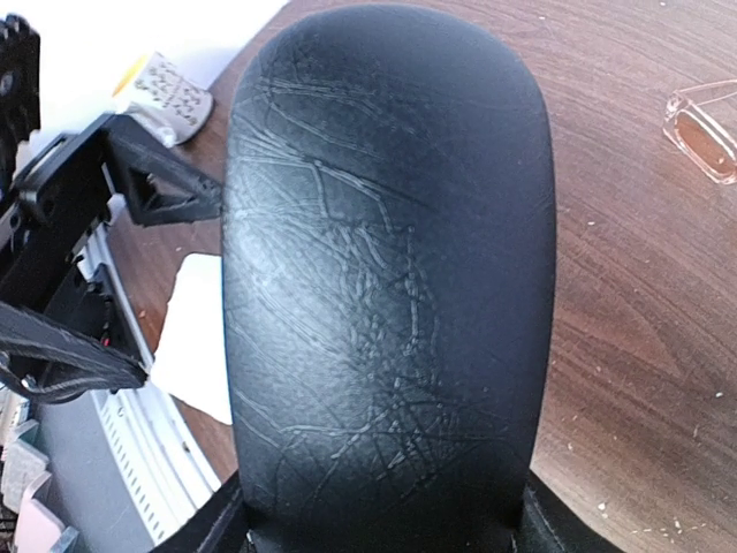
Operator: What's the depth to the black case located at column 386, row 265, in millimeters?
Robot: Roughly 59 millimeters
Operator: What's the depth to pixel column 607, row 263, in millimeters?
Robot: Roughly 204 millimeters
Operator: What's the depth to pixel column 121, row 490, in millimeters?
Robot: Roughly 317 millimeters
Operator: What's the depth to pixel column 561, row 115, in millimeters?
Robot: Roughly 245 millimeters
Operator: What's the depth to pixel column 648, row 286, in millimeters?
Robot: Roughly 188 millimeters
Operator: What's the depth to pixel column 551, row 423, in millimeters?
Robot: Roughly 191 millimeters
